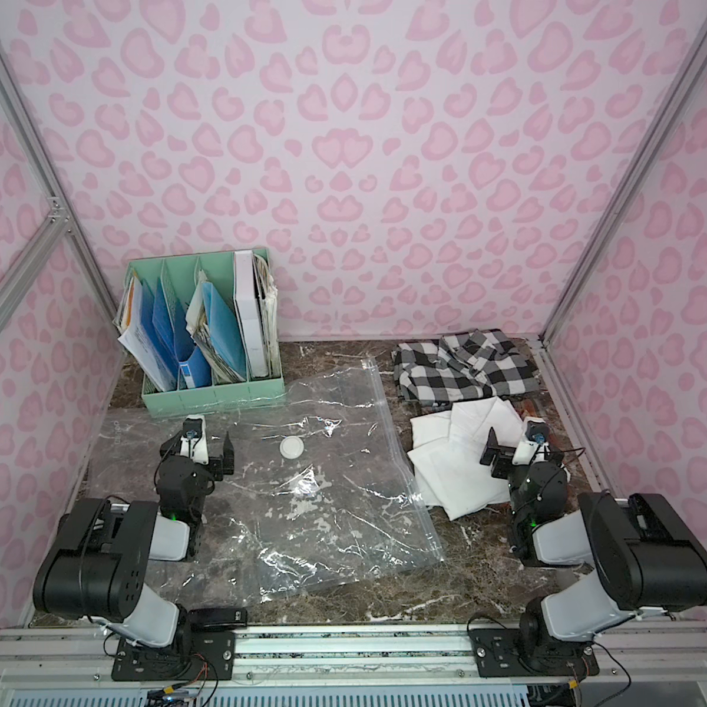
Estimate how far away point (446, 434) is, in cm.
97.1
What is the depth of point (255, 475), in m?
0.971
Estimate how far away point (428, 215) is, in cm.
100.1
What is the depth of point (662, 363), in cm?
88.3
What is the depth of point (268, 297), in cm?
96.0
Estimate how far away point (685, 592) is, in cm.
44.8
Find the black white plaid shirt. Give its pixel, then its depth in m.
(497, 359), 1.143 m
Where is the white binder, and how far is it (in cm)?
(246, 290), 96.5 cm
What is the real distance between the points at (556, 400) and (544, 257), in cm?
35.9
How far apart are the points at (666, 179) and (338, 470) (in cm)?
87.3
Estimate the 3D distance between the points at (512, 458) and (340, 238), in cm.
61.5
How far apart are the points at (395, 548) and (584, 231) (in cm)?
83.9
